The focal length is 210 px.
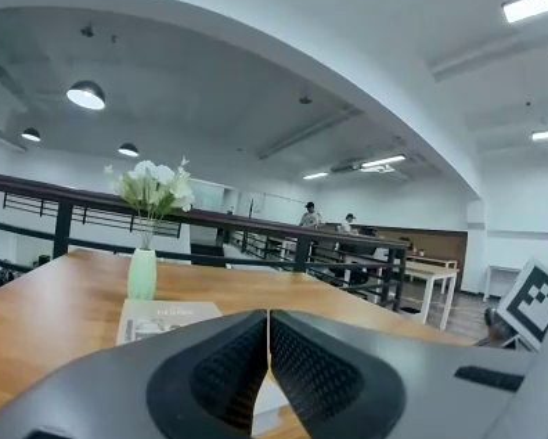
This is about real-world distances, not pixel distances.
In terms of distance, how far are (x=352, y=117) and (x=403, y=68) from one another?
2.17 metres

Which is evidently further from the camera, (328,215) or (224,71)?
(328,215)

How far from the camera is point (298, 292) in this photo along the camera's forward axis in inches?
27.22

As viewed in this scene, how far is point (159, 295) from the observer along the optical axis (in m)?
0.47

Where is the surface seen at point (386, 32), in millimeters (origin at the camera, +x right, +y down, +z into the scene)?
(1363, -2215, 1797)

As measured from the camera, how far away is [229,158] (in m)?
6.74

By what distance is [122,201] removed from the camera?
2.759 feet

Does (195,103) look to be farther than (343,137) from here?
No

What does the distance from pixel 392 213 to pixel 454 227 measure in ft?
5.95

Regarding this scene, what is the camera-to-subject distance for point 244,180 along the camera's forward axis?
22.901 feet

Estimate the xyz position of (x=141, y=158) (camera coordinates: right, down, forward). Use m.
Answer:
(-4.117, -1.886, 5.699)

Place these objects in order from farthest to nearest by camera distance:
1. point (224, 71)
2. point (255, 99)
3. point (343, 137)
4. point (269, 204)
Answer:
point (269, 204) → point (343, 137) → point (255, 99) → point (224, 71)

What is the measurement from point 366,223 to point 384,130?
10.025 feet

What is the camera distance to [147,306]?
0.31 meters

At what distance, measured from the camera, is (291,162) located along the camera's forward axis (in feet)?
22.28

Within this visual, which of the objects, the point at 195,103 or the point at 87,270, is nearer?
the point at 87,270

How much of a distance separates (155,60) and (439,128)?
4.82m

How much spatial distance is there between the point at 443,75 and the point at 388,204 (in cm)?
420.3

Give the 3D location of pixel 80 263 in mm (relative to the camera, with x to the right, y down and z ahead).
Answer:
(-595, 142, 500)

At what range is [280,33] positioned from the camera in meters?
1.14

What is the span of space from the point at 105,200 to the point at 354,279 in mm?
3001

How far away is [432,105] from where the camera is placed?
2239mm

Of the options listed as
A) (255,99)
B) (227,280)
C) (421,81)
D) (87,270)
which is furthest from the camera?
(255,99)
